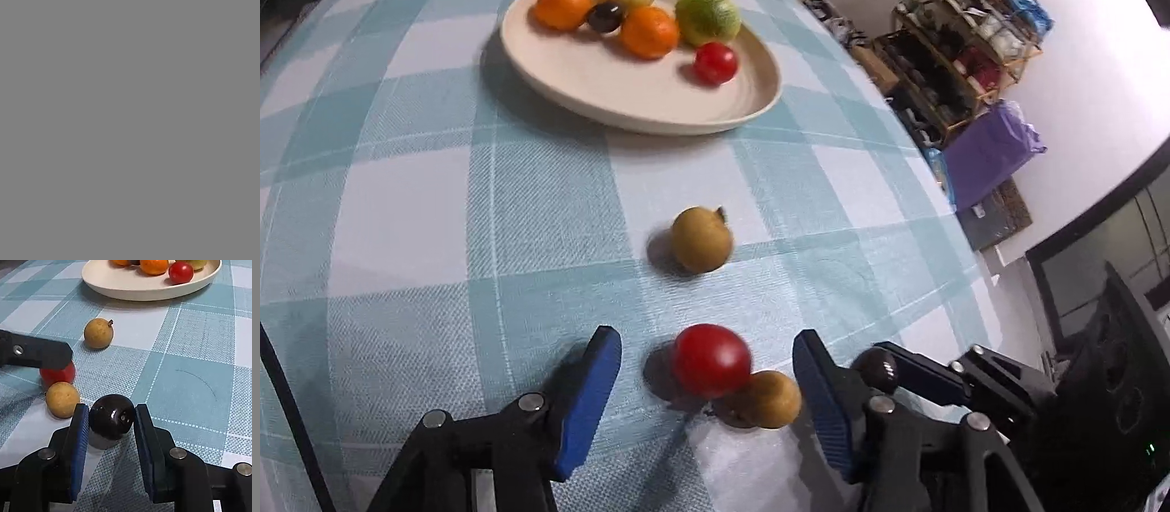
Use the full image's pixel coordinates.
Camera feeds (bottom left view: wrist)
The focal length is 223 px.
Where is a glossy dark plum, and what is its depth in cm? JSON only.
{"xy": [112, 421], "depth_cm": 11.8}
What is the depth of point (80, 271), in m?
0.39
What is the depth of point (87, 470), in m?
0.13
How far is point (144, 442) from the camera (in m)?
0.08
